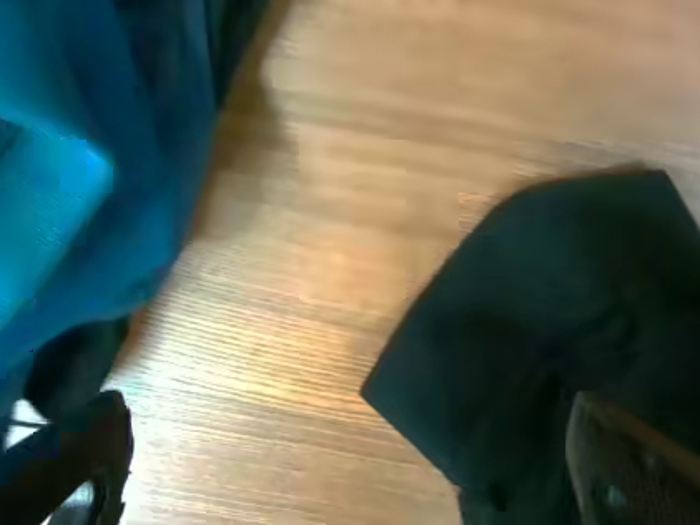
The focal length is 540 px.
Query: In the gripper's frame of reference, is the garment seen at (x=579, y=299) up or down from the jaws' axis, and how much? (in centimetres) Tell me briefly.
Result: Move 7.2 cm down.
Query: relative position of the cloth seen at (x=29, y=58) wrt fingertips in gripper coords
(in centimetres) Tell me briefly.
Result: It needs 8.2 cm left, 5.1 cm up and 7.0 cm forward.
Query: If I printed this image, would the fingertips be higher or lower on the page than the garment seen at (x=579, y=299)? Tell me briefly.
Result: The fingertips are lower in the image.
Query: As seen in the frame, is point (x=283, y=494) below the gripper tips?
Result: Yes.
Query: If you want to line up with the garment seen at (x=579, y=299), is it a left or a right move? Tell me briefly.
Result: Right.
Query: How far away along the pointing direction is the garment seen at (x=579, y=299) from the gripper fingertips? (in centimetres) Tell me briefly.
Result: About 14.5 cm, forward only.
